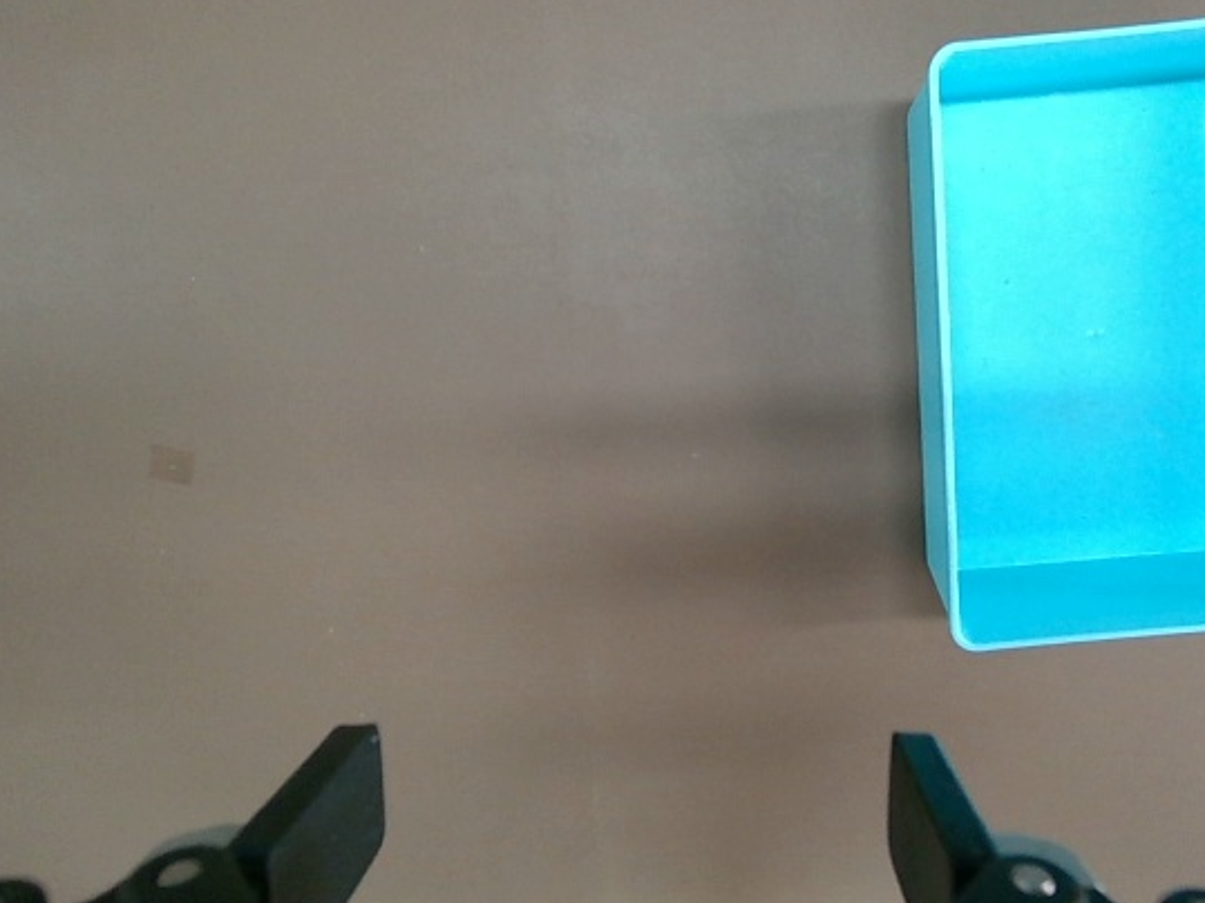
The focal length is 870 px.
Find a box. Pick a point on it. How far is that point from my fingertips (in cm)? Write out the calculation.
Where the fingertips would meet: at (643, 754), depth ≈ 16.4 cm
Box: at (1165, 211), depth ≈ 52.9 cm
Ahead = object depth - fingertip depth = 52.9 - 16.4 = 36.5 cm
Right of the fingertips ≈ 29.7 cm
Down from the fingertips ≈ -20.0 cm
Total distance = √(ahead² + right² + down²) = √(36.5² + 29.7² + (-20.0)²) = 51.1 cm
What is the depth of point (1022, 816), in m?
0.61
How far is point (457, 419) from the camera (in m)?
0.56
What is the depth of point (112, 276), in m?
0.55
